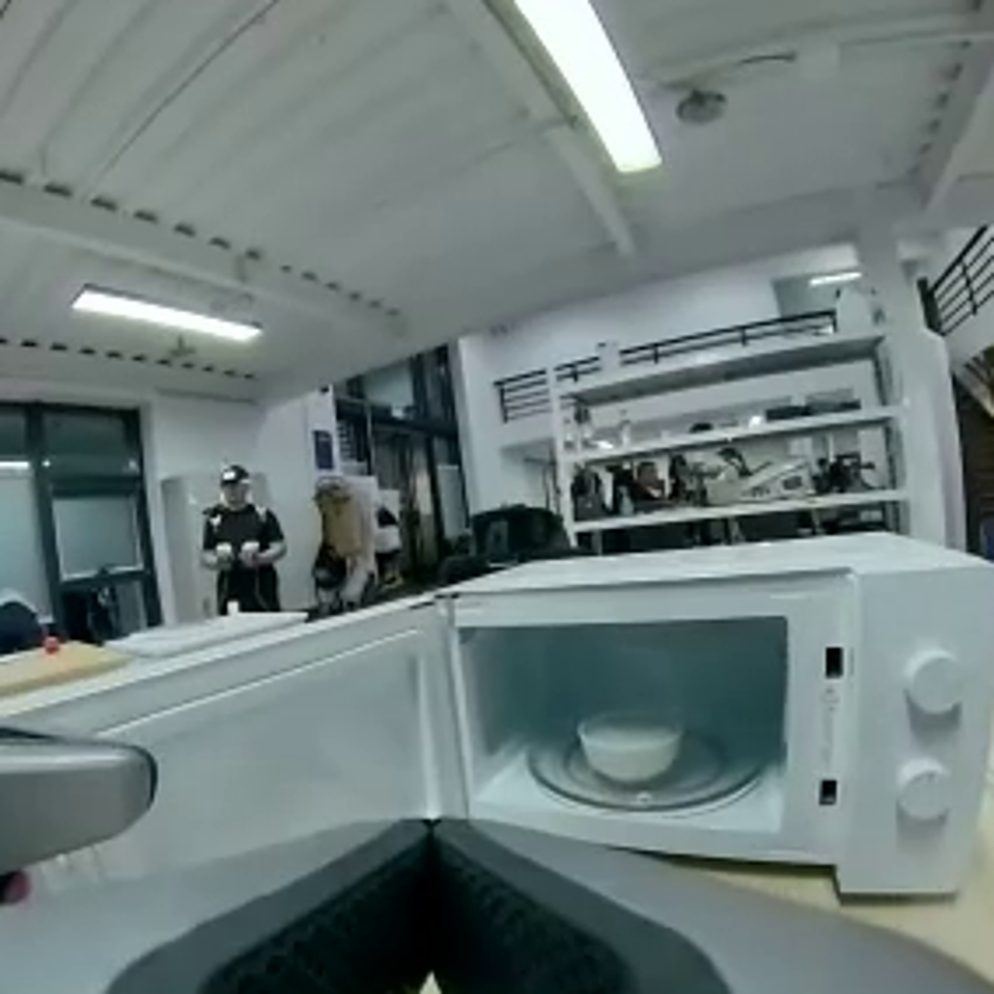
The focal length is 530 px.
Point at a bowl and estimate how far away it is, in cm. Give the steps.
Pixel: (631, 750)
Edge pixels: (582, 749), (680, 749)
Apparent size = 680 - 582 = 98 px
Physical size ≈ 9.4 cm
Distance from the camera = focal length × physical size / apparent size = 530 × 9.4 / 98 = 50.8 cm
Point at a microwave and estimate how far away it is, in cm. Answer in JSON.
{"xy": [803, 694], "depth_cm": 34.6}
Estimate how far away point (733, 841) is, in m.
0.383
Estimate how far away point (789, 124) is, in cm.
191.6
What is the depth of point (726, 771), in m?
0.473
